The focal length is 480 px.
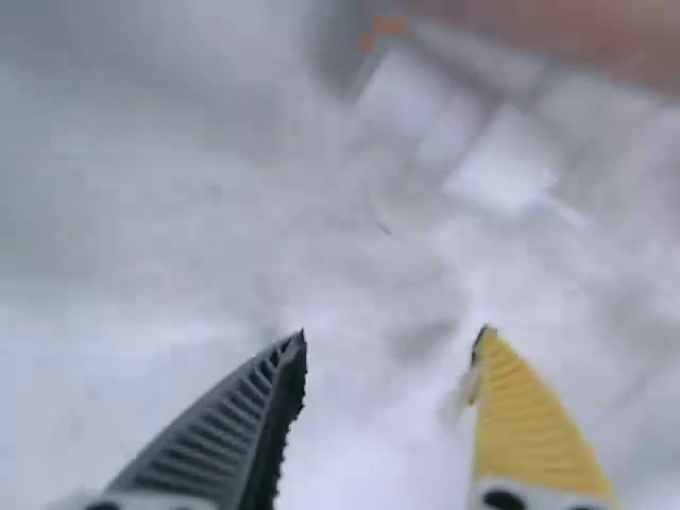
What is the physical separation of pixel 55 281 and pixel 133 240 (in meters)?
0.028

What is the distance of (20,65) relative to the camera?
0.386ft

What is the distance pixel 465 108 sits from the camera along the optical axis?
0.121 m

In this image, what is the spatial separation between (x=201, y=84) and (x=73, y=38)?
3.1 centimetres

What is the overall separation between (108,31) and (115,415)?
11.7cm

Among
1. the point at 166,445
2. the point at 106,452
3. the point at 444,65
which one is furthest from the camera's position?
the point at 106,452

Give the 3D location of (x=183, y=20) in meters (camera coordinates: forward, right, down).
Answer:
(0.114, -0.038, -0.056)

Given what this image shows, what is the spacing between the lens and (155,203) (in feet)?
0.431

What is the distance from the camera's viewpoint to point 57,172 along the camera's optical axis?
0.421ft

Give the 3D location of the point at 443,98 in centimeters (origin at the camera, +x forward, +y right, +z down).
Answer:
(12.0, 2.5, -3.9)

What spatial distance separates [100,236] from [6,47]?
0.051m

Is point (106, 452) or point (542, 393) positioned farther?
point (106, 452)

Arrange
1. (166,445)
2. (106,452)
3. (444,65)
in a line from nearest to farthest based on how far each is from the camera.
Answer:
(166,445), (444,65), (106,452)

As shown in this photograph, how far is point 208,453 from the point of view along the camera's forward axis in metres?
0.085

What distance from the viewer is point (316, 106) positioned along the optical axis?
0.397ft

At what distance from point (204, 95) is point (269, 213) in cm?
3.4

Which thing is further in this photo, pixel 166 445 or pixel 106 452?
pixel 106 452

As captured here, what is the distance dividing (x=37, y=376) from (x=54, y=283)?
0.036m

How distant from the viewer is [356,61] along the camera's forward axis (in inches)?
4.60

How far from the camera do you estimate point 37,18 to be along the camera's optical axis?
0.373 feet

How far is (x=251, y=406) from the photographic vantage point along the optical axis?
98 mm

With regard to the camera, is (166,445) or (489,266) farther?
(489,266)

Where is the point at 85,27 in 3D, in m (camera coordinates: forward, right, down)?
(0.115, -0.061, -0.055)
